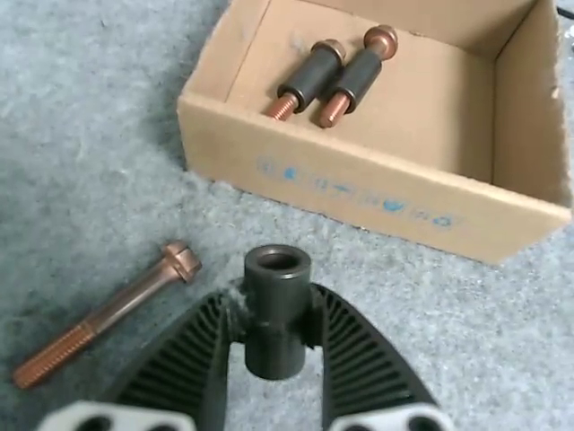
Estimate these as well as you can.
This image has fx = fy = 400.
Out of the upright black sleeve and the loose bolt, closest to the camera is the upright black sleeve.
